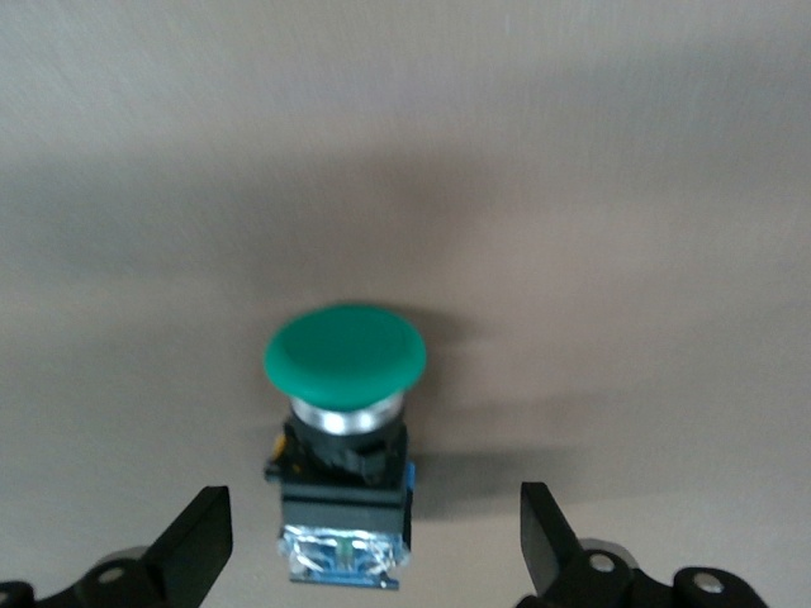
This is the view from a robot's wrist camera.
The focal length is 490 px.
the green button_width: 3.8cm.
